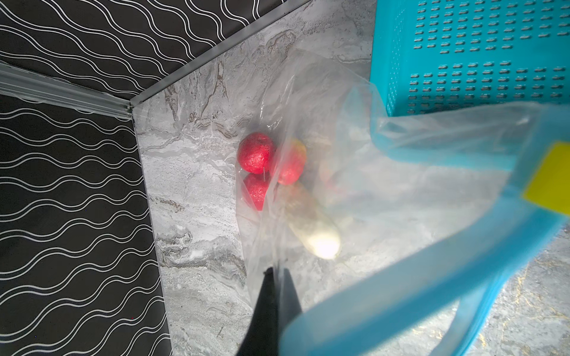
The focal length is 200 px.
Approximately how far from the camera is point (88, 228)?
402 mm

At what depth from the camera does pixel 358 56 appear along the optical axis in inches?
11.71

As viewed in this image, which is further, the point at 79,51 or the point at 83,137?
the point at 83,137

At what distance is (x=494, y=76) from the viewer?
23.9 cm

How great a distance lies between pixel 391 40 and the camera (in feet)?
0.628

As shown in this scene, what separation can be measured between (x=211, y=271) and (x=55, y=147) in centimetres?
38.0

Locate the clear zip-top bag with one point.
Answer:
[385, 190]

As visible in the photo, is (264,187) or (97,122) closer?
(264,187)

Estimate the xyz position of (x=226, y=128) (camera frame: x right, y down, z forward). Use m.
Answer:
(-0.103, -0.069, 0.381)

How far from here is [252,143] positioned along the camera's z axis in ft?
1.029

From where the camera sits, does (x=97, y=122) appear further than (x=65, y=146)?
Yes

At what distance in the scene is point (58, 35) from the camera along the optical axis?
321 mm

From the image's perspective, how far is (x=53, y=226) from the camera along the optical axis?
0.358 m

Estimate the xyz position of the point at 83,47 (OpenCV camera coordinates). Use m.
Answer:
(-0.350, -0.198, 0.352)

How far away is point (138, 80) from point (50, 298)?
0.415 meters

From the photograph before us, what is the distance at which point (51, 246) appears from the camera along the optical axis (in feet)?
1.146

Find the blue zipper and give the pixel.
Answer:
[401, 293]

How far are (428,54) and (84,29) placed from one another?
52.5 centimetres

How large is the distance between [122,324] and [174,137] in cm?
37.4
